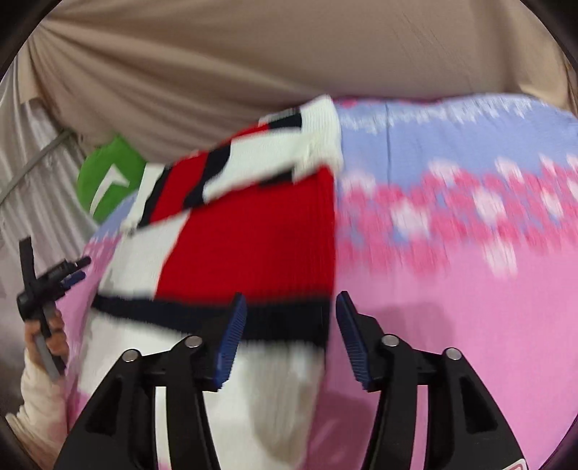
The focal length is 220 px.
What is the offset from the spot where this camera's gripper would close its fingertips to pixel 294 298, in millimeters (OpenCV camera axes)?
(3, 2, 31)

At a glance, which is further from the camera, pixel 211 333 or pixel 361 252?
pixel 361 252

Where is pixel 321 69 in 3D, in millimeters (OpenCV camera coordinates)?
(51, -283, 279)

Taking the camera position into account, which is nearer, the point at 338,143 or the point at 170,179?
the point at 338,143

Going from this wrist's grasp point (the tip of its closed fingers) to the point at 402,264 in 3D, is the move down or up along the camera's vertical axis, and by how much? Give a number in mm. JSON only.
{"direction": "up", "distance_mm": 23}

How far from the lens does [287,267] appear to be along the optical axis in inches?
6.93

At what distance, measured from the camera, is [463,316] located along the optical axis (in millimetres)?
104

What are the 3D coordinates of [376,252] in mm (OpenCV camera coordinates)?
(65, 6, 159)

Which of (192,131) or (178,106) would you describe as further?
(192,131)

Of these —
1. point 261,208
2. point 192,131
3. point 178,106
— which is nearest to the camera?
point 261,208

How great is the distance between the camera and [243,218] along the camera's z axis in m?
0.223

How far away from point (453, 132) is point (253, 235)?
0.267 metres

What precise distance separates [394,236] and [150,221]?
35.2 cm

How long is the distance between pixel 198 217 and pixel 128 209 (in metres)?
0.340

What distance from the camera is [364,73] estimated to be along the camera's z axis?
266 millimetres

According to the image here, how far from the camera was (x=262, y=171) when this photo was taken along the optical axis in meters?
0.259

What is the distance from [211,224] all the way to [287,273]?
11.7cm

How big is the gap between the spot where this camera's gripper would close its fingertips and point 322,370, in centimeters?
4.7

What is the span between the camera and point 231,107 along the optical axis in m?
0.408

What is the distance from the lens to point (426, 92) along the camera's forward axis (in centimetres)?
25.7

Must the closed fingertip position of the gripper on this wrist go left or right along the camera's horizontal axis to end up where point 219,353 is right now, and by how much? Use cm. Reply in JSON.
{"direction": "left", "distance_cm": 2.7}

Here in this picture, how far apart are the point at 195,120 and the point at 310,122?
1.049 ft

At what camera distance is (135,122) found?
0.434m

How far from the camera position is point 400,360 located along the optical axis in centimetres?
6.4

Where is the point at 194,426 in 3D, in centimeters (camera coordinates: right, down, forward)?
(-2.5, 4.8, 4.1)

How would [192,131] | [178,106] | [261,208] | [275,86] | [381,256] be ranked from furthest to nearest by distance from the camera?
[192,131] → [178,106] → [275,86] → [261,208] → [381,256]

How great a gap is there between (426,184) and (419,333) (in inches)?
5.32
